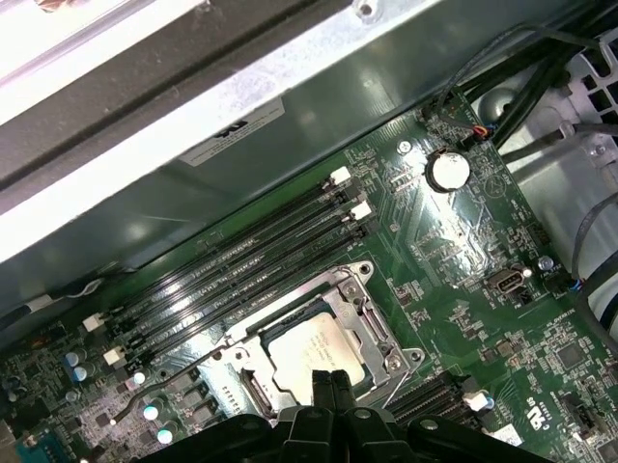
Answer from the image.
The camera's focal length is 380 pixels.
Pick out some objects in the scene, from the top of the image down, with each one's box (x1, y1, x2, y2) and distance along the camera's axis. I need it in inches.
- black cable: [492, 6, 618, 149]; 8.4 in
- green motherboard: [0, 109, 618, 463]; 8.2 in
- black cable: [502, 123, 618, 164]; 8.8 in
- black cable: [574, 252, 618, 358]; 6.6 in
- metal CPU socket: [209, 261, 422, 418]; 7.9 in
- black cable: [600, 293, 618, 331]; 8.4 in
- black cable: [0, 305, 32, 331]; 6.3 in

